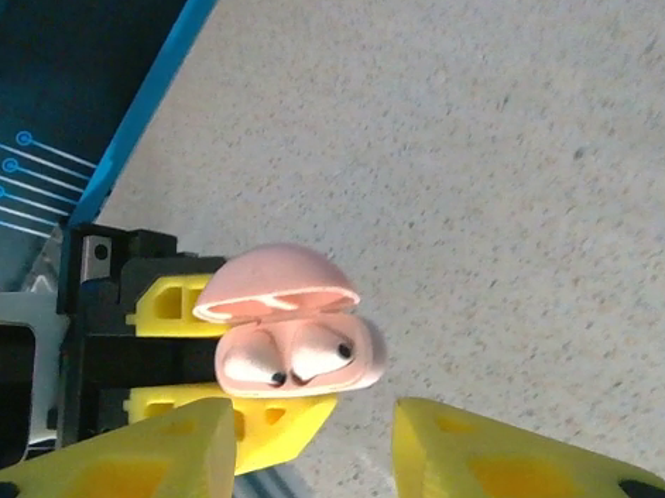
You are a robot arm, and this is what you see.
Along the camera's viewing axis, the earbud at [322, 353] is 14.2 centimetres out.
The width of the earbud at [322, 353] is 1.6 centimetres.
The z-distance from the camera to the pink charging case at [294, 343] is 14.7 centimetres.
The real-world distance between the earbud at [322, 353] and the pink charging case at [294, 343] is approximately 0.9 centimetres.
